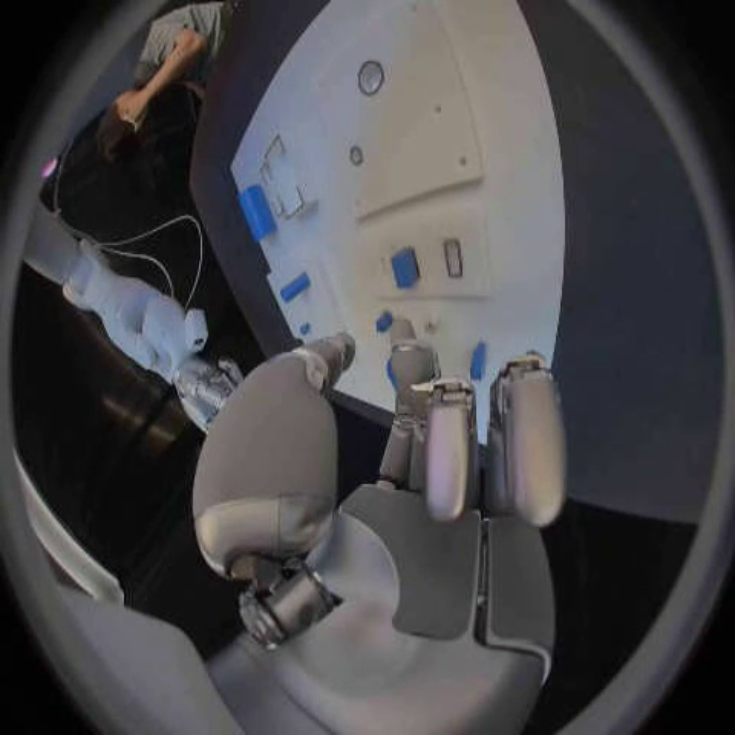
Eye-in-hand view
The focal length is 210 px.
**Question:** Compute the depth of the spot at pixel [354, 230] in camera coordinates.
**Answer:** 0.182 meters

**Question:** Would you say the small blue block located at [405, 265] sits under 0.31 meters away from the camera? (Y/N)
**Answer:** Y

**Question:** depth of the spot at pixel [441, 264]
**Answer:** 0.147 meters

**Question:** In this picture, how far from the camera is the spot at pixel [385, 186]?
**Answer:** 0.136 meters

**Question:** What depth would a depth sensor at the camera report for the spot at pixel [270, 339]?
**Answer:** 0.498 meters

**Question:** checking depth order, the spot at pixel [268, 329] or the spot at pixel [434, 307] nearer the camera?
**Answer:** the spot at pixel [434, 307]

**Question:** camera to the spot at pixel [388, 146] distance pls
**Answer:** 0.117 meters

